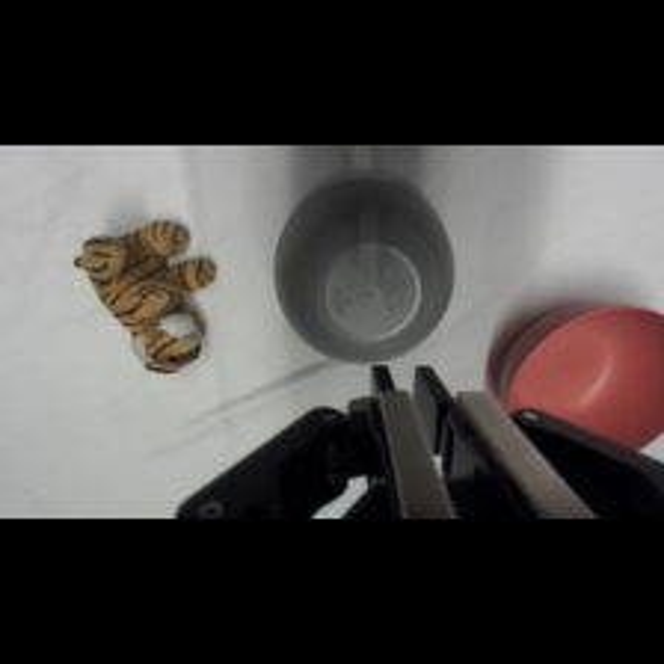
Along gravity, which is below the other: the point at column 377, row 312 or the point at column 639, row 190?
The point at column 639, row 190

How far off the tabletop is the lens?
35.5 centimeters

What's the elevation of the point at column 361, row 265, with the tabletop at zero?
6.2 centimeters

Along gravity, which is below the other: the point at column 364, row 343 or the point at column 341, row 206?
The point at column 341, row 206

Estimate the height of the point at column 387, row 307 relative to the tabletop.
6.3 centimeters

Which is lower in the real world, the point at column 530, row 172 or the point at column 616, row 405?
The point at column 530, row 172

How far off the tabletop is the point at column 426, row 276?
5.8 centimeters

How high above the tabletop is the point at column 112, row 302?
5.7 centimeters

